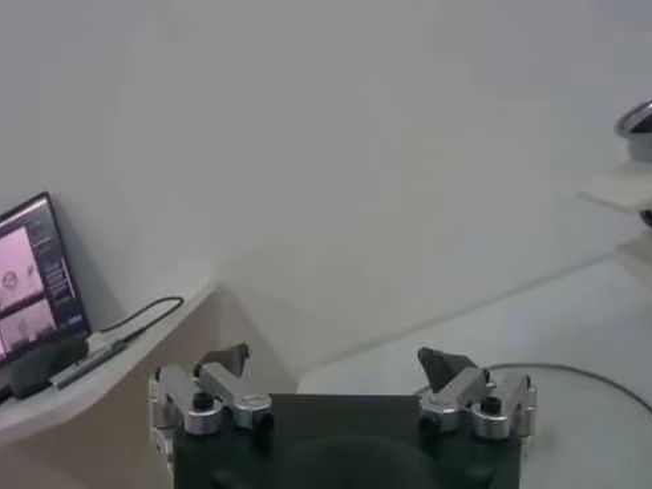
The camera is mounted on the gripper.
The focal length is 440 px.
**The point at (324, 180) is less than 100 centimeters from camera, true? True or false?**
true

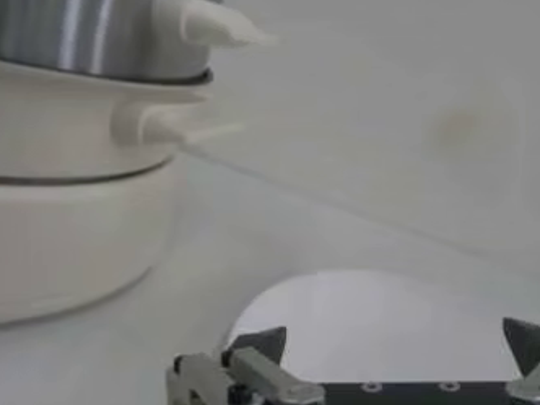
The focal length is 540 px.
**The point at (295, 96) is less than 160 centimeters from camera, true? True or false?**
true

